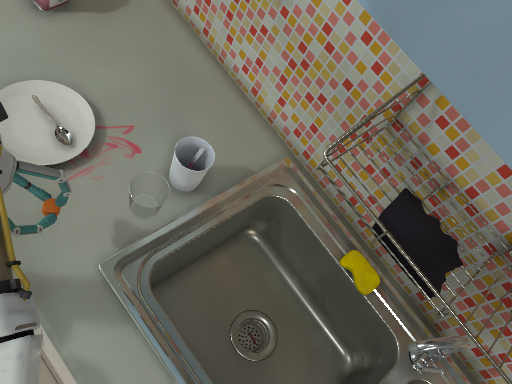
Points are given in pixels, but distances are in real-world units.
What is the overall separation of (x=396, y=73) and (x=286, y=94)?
0.291 m

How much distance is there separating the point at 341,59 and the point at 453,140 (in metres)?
0.259

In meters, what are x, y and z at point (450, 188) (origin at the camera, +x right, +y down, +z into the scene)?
(0.350, -0.006, 0.862)

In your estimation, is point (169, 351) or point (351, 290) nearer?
point (169, 351)

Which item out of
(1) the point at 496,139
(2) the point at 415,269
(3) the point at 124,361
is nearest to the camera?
(1) the point at 496,139

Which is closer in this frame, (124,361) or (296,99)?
(124,361)

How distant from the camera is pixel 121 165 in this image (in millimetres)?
967

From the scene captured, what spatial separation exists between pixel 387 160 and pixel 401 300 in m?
0.355

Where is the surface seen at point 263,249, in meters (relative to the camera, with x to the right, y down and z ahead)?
(0.019, 0.144, 1.202)

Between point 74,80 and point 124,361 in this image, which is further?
point 74,80

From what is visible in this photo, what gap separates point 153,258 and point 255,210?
29.3 centimetres

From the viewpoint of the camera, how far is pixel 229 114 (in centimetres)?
112.6

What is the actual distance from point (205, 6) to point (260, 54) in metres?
0.199

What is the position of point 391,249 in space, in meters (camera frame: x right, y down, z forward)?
(0.214, 0.091, 0.758)

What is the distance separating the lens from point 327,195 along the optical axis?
111.3cm

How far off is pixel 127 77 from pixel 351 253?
63.2 centimetres

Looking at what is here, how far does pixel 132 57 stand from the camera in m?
1.106

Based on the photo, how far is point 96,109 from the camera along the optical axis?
1008 millimetres

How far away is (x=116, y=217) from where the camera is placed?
35.92 inches

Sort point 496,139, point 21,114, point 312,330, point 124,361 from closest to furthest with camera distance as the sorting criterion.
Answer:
point 496,139, point 124,361, point 21,114, point 312,330

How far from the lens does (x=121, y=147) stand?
0.986 metres

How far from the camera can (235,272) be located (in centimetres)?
115.0

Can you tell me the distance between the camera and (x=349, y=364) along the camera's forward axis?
113.0cm
